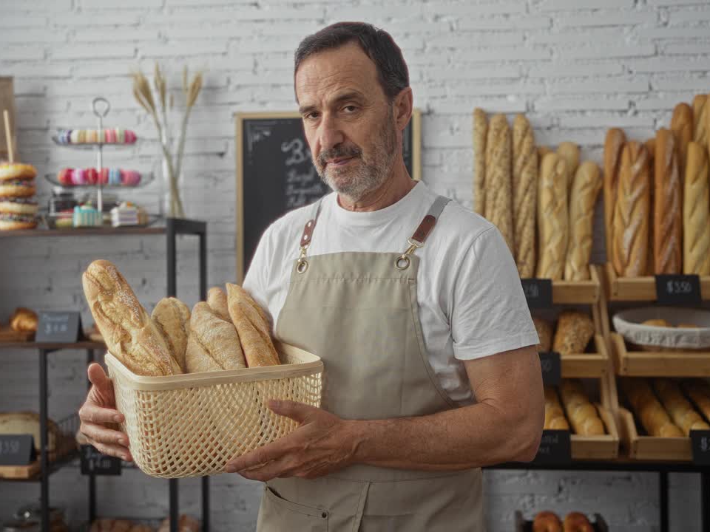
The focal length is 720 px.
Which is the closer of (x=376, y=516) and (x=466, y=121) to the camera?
(x=376, y=516)

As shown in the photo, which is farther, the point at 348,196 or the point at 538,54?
the point at 538,54

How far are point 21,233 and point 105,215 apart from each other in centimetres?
33

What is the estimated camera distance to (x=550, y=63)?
311cm

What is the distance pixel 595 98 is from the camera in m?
3.11

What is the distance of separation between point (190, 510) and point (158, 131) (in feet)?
5.65

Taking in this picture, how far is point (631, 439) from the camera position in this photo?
2.64 metres

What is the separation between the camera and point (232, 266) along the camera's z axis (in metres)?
3.23

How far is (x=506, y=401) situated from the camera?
53.0 inches

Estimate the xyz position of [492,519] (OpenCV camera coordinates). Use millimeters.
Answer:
(598, 1104, 3156)

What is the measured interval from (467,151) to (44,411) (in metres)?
2.07

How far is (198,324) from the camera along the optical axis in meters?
1.37

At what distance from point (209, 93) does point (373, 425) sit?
2.28 meters

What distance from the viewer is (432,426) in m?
1.35

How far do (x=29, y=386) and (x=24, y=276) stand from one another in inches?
20.3

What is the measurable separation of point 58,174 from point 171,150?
1.74 ft

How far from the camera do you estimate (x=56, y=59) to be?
10.7 ft

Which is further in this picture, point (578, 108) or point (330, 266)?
point (578, 108)

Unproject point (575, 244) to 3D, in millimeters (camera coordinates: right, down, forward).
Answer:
(875, -87, 2903)

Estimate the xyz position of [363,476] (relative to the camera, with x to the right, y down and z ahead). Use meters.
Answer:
(0.02, 0.42, 1.42)

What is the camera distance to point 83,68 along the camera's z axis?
3.24 metres
